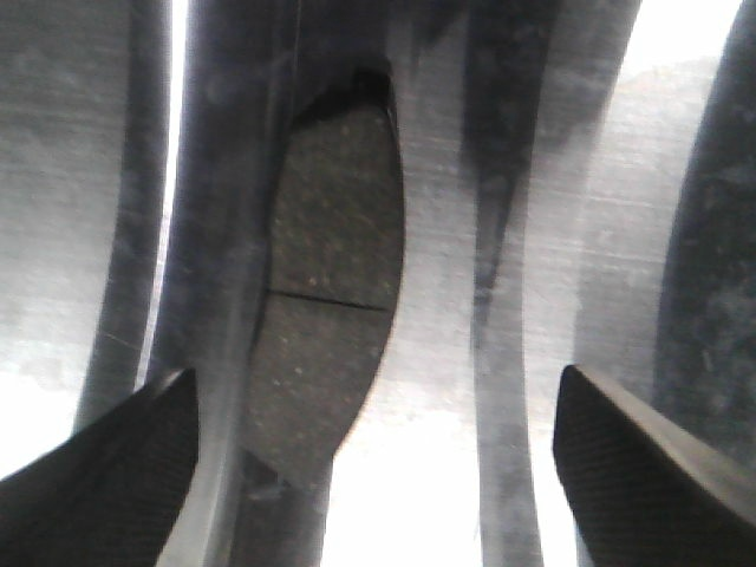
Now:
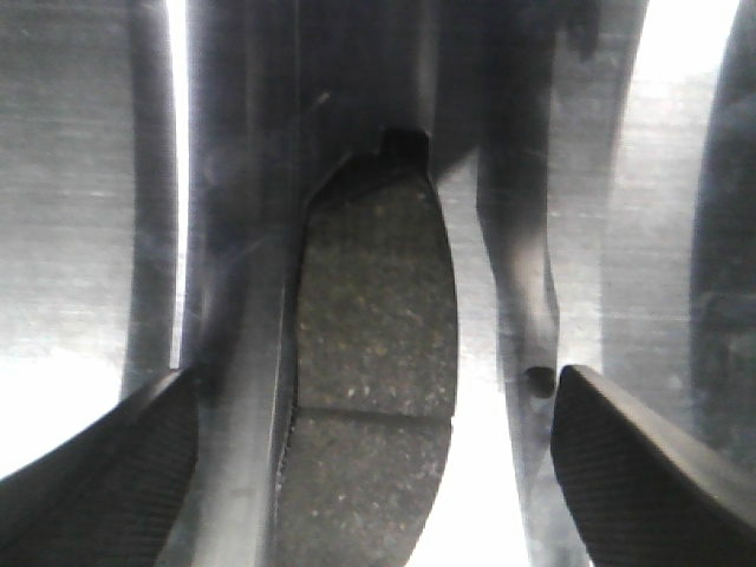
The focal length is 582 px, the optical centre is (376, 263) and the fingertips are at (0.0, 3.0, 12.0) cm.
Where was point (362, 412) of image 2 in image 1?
[320, 299]
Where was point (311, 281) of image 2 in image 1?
[286, 185]
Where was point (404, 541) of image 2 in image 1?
[348, 412]
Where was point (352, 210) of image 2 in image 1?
[323, 128]
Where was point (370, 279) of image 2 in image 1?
[334, 187]
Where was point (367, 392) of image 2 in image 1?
[326, 282]
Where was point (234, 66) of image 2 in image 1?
[235, 5]
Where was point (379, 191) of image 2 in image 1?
[346, 114]
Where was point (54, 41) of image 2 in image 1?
out of view
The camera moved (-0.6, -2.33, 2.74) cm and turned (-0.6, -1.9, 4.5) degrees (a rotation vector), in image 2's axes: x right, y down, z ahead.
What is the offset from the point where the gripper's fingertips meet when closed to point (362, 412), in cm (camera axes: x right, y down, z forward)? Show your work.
Same point in image 1: (320, 299)
Lens distortion: small
Without the rotation = (320, 299) rotated by (0.6, 1.9, -4.5) degrees = (342, 296)
Parallax in y = 296 − 412 = -116 px
Pixels from centre = 296 − 263 = 33 px
Depth = (focal length × move down − pixels from centre × move ahead) / parallax = (582 × (-2.33) − 33 × 2.74) / (-116) = (-1356.06 − 90.42) / (-116) = -1446.48 / (-116) = 12.5 cm
Right of the camera = (x − centre x) × depth / focal length = (362 − 376) × 12.5 / 582 = -0.3 cm
Down from the camera = (y − centre y) × depth / focal length = (412 − 263) × 12.5 / 582 = 3.2 cm
Offset = (right, down, depth) − fingertips = (-0.3, 3.2, 12.5) − (0.0, 3.0, 12.0) = (-0.3, 0.2, 0.5) cm
If I closed now, would that point be between the fingertips? yes
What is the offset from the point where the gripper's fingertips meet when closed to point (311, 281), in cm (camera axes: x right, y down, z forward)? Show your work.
Same point in image 1: (286, 185)
Lens distortion: small
Without the rotation = (286, 185) rotated by (0.6, 1.9, -4.5) degrees = (299, 186)
Parallax in y = 186 − 281 = -95 px
Pixels from centre = 186 − 263 = -77 px
Depth = (focal length × move down − pixels from centre × move ahead) / parallax = (582 × (-2.33) − (-77) × 2.74) / (-95) = (-1356.06 − (-210.98)) / (-95) = -1145.08 / (-95) = 12.1 cm
Right of the camera = (x − centre x) × depth / focal length = (311 − 376) × 12.1 / 582 = -1.4 cm
Down from the camera = (y − centre y) × depth / focal length = (281 − 263) × 12.1 / 582 = 0.4 cm
Offset = (right, down, depth) − fingertips = (-1.4, 0.4, 12.1) − (0.0, 3.0, 12.0) = (-1.4, -2.6, 0.1) cm
If I closed now, would that point be between the fingertips? no
